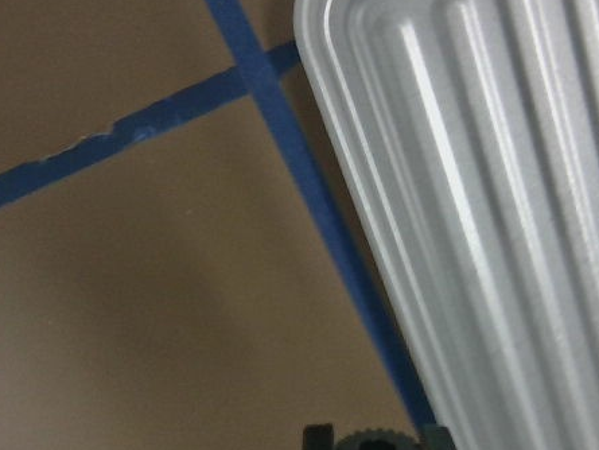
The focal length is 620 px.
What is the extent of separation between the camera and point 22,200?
0.220 meters

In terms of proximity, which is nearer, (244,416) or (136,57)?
(136,57)

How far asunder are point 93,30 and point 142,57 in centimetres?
1.7

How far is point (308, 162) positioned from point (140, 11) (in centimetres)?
7.1

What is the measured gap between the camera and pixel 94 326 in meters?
0.234

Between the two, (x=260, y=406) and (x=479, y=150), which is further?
(x=260, y=406)

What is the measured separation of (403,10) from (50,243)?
0.144 meters

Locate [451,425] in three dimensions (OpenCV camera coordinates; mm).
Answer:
(58, 76, 234)

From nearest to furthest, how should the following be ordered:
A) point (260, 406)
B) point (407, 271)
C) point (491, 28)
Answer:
point (491, 28) < point (407, 271) < point (260, 406)

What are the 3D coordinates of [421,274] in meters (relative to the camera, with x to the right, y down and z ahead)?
(0.044, 0.018, 0.220)

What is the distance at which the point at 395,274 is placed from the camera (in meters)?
0.217

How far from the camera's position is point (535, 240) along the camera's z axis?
8.45 inches

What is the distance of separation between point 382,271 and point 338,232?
0.021 meters

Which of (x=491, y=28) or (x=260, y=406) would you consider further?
(x=260, y=406)

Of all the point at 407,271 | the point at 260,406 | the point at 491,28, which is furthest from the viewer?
the point at 260,406

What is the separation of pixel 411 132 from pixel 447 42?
3.1cm

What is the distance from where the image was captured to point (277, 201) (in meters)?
0.217

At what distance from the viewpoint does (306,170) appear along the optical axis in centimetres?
21.3

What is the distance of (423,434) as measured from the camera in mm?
149

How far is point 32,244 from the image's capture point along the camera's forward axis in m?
0.225

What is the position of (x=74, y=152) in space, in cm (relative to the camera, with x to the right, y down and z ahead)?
(-7.5, -2.4, 21.5)

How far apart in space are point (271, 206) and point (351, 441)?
3.41 inches

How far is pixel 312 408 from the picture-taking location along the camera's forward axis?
24.1cm
